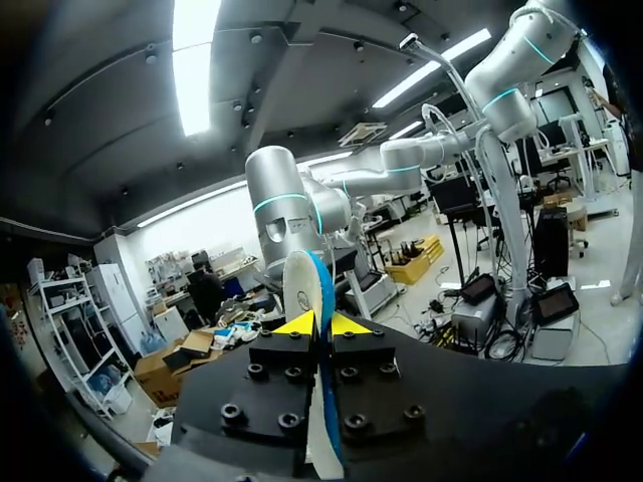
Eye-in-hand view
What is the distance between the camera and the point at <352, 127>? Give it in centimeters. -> In camera coordinates, the point at <352, 127> has a depth of 494.7 cm.
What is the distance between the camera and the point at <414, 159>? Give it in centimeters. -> In camera coordinates, the point at <414, 159> has a depth of 60.1 cm.
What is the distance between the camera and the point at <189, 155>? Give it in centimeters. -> In camera coordinates, the point at <189, 155> has a depth of 350.3 cm.
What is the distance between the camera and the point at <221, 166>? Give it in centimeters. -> In camera coordinates, the point at <221, 166> has a depth of 421.2 cm.
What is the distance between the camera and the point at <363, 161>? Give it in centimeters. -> In camera coordinates, the point at <363, 161> has a depth of 607.0 cm.
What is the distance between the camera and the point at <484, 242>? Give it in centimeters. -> In camera coordinates, the point at <484, 242> has a depth of 225.6 cm.
